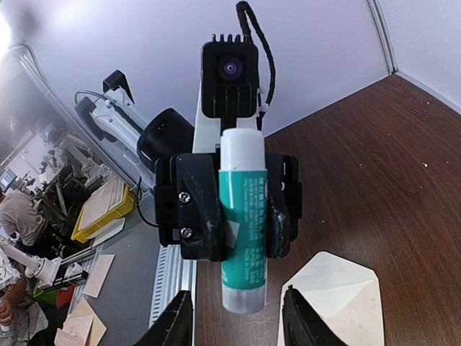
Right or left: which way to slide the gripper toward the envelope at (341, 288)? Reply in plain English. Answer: For the envelope at (341, 288), it's right.
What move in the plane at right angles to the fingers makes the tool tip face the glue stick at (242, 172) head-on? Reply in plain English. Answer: About 0.1cm to the right and 4.9cm up.
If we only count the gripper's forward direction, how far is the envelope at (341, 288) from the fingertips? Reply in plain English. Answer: 16.2cm from the fingertips.
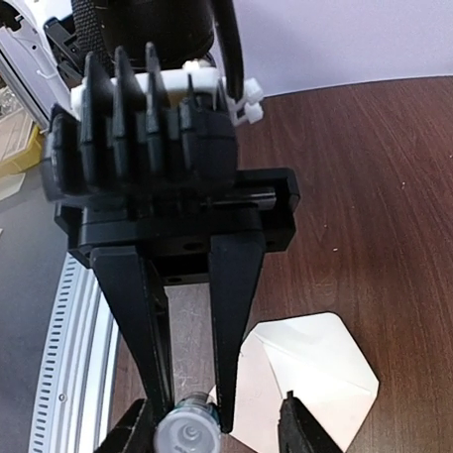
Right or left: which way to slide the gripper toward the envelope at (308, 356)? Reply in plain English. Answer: For the envelope at (308, 356), it's right.
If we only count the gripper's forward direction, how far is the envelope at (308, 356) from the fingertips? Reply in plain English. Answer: 19.5cm from the fingertips.
